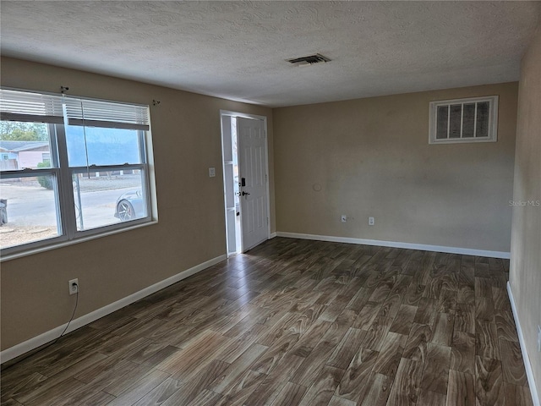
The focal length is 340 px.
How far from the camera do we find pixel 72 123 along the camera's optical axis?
9.37ft

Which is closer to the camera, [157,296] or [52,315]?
[52,315]

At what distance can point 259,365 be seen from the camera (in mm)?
2385

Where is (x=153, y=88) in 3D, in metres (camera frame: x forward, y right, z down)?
(3.61, -1.23, -1.20)

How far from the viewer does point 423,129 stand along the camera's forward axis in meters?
4.70

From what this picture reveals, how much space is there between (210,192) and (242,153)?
88 cm

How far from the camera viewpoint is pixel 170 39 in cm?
224

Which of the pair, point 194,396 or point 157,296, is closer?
point 194,396

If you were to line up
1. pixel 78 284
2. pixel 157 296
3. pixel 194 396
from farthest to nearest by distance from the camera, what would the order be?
pixel 157 296 → pixel 78 284 → pixel 194 396

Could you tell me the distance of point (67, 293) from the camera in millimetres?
2889

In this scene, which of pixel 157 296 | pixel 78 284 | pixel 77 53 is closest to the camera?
pixel 77 53

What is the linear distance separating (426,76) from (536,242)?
88.1 inches

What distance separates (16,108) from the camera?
2500 millimetres

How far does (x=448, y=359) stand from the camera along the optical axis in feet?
7.82

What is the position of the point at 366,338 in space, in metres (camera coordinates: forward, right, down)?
(2.69, 0.75, 1.06)

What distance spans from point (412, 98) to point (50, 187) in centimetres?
440

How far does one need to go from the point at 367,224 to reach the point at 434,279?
5.23 feet

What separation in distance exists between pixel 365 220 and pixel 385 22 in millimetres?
3593

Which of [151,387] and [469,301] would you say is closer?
[151,387]

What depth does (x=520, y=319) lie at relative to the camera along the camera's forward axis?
2623 mm

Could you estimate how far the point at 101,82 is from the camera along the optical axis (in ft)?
10.2

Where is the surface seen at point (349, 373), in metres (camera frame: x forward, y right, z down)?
(2.28, 0.52, 1.13)

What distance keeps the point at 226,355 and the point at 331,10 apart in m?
2.34
